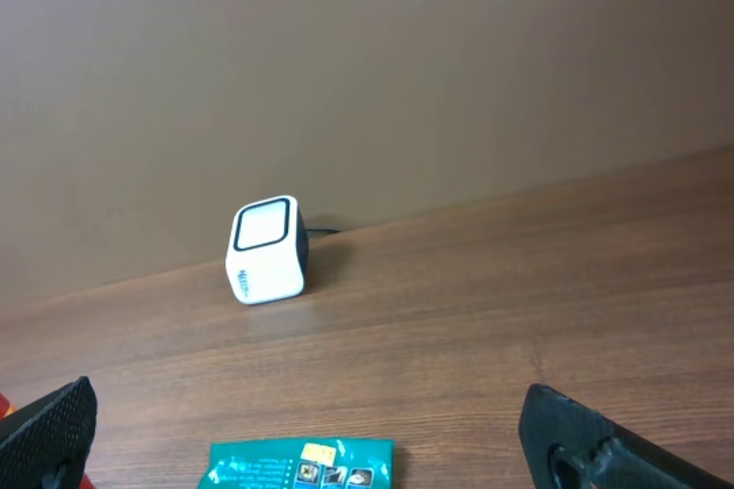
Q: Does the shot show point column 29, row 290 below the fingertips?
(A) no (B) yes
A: (A) no
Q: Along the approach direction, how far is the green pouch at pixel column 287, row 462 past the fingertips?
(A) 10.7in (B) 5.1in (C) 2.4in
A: (B) 5.1in
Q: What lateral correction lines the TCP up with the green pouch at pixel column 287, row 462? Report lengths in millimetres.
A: left by 14mm
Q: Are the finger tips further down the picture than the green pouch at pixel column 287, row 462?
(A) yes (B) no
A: (B) no
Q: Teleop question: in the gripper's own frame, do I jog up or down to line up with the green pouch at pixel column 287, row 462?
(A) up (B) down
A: (B) down
